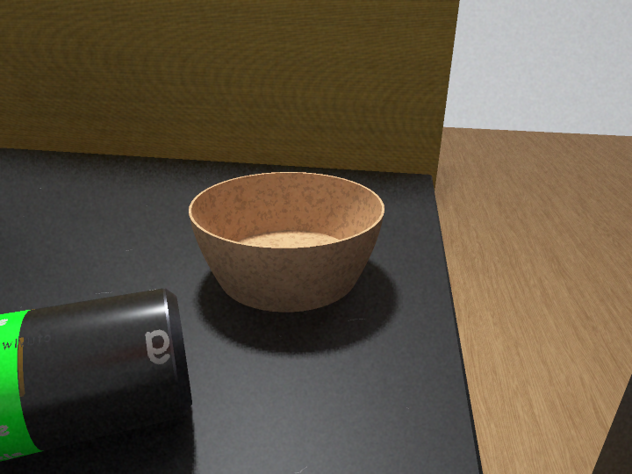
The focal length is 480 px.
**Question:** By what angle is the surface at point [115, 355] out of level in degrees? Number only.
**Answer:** 45

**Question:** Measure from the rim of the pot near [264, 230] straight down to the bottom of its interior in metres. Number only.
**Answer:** 0.040

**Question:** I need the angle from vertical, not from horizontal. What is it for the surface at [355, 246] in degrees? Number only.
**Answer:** 8

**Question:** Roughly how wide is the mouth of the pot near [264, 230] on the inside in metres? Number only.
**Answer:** 0.113

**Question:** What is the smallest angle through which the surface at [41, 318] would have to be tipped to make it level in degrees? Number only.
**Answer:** 2

